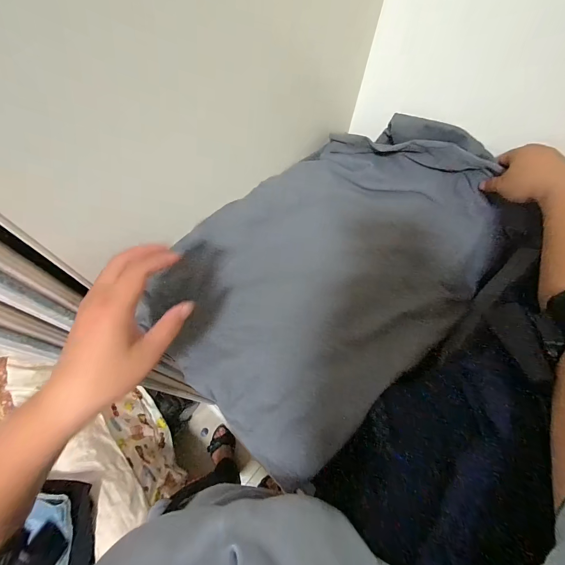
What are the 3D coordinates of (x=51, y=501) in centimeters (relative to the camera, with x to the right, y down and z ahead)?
(-53.1, 50.4, 63.9)

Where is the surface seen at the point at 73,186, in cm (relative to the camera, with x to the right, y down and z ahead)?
(-22.0, -10.1, 29.3)

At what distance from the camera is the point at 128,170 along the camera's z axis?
13.83 inches

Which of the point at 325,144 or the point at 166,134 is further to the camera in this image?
the point at 325,144

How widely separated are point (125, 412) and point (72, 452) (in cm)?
20.8

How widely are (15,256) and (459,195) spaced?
524 mm

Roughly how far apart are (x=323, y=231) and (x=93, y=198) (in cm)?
28.7

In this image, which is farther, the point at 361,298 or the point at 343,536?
the point at 361,298

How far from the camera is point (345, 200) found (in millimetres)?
418

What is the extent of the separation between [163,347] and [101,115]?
0.272m

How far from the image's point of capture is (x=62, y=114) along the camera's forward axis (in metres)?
0.270

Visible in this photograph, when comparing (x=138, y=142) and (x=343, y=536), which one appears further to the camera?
(x=138, y=142)

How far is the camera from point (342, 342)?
32.4cm

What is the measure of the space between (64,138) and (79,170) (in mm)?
32

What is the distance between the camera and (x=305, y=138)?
1.541 feet

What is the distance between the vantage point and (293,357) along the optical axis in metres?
0.324

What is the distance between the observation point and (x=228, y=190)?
0.466 meters

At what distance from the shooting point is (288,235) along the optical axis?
38.9 centimetres

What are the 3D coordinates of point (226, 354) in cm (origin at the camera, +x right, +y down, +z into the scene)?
(-6.6, 8.5, 32.6)

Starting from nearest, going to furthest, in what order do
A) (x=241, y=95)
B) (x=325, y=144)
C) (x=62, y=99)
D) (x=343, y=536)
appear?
(x=343, y=536) → (x=62, y=99) → (x=241, y=95) → (x=325, y=144)

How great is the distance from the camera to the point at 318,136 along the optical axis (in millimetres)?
470

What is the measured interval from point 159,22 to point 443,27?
24.88 inches

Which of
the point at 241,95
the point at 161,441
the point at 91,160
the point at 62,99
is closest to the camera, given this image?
the point at 62,99
